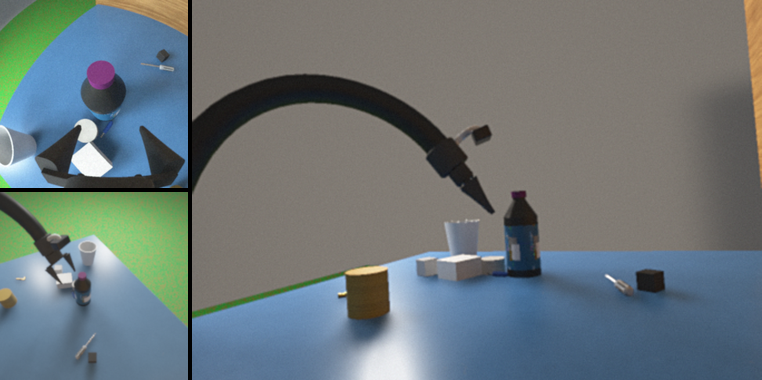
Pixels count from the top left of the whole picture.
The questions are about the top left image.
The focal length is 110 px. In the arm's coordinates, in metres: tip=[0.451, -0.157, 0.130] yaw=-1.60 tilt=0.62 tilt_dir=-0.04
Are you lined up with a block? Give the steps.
Block: at (91, 161)
Spot straight below the gripper: (110, 130)
Offset right in the picture ≈ -0.035 m
Offset up in the picture ≈ -0.066 m
Picture right, in the arm's axes = (cos(yaw), sin(yaw)) = (cos(-1.60), sin(-1.60)) = (-0.029, -1.000)
Picture up, in the arm's axes = (-sin(yaw), cos(yaw)) = (1.000, -0.029)
Move = offset right * picture right + offset up * picture up = -0.035 * (-0.029, -1.000) + (-0.066) * (1.000, -0.029) = (-0.065, 0.037) m
Target = tip + move = (0.451, -0.157) + (-0.065, 0.037) = (0.386, -0.120) m
Distance to move = sqrt((-0.065)^2 + 0.037^2) = 0.075 m
Lined up (within 0.02 m)? 0.075 >= 0.02, so no
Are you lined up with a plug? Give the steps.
Plug: at (107, 128)
Spot straight below the gripper: (110, 130)
Offset right in the picture ≈ -0.006 m
Offset up in the picture ≈ 0.006 m
Picture right, in the arm's axes = (cos(yaw), sin(yaw)) = (cos(-1.60), sin(-1.60)) = (-0.029, -1.000)
Picture up, in the arm's axes = (-sin(yaw), cos(yaw)) = (1.000, -0.029)
Move = offset right * picture right + offset up * picture up = -0.006 * (-0.029, -1.000) + 0.006 * (1.000, -0.029) = (0.006, 0.006) m
Target = tip + move = (0.451, -0.157) + (0.006, 0.006) = (0.457, -0.151) m
Distance to move = sqrt(0.006^2 + 0.006^2) = 0.008 m
Lined up (within 0.02 m)? 0.008 < 0.02, so yes
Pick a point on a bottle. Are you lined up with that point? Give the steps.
Bottle: at (104, 97)
Spot straight below the gripper: (110, 130)
Offset right in the picture ≈ -0.007 m
Offset up in the picture ≈ 0.037 m
Picture right, in the arm's axes = (cos(yaw), sin(yaw)) = (cos(-1.60), sin(-1.60)) = (-0.029, -1.000)
Picture up, in the arm's axes = (-sin(yaw), cos(yaw)) = (1.000, -0.029)
Move = offset right * picture right + offset up * picture up = -0.007 * (-0.029, -1.000) + 0.037 * (1.000, -0.029) = (0.037, 0.006) m
Target = tip + move = (0.451, -0.157) + (0.037, 0.006) = (0.488, -0.151) m
Distance to move = sqrt(0.037^2 + 0.006^2) = 0.037 m
Lined up (within 0.02 m)? 0.037 >= 0.02, so no
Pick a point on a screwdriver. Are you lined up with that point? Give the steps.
Screwdriver: at (161, 67)
Spot straight below the gripper: (110, 130)
Offset right in the picture ≈ 0.148 m
Offset up in the picture ≈ 0.175 m
Picture right, in the arm's axes = (cos(yaw), sin(yaw)) = (cos(-1.60), sin(-1.60)) = (-0.029, -1.000)
Picture up, in the arm's axes = (-sin(yaw), cos(yaw)) = (1.000, -0.029)
Move = offset right * picture right + offset up * picture up = 0.148 * (-0.029, -1.000) + 0.175 * (1.000, -0.029) = (0.171, -0.153) m
Target = tip + move = (0.451, -0.157) + (0.171, -0.153) = (0.622, -0.310) m
Distance to move = sqrt(0.171^2 + (-0.153)^2) = 0.229 m
Lined up (within 0.02 m)? 0.229 >= 0.02, so no
